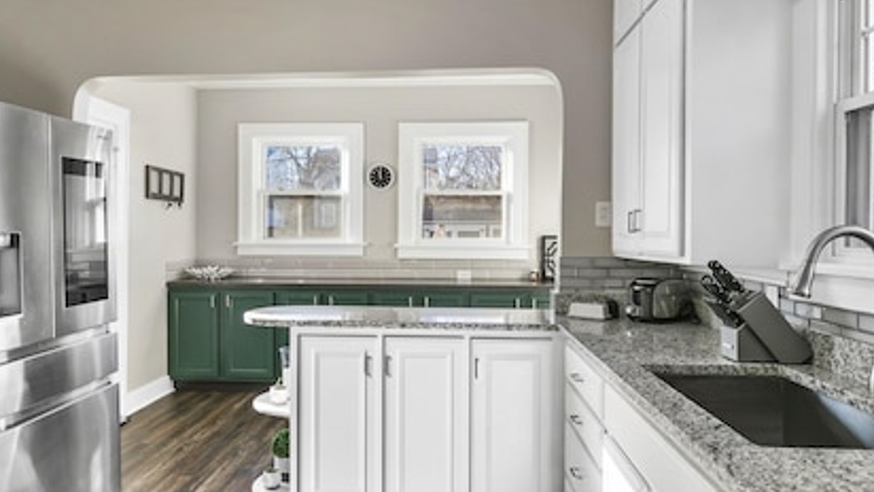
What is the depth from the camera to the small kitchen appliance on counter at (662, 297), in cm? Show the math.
Edges: (626, 303), (692, 303)
Physical size parallel to the image plane ≈ 27.9 cm
Size in pixels = 692 - 626 = 66 px
Focal length ≈ 750 px
Distance from the camera = focal length * physical size / size in pixels = 750 * 27.9 / 66 = 317.0 cm
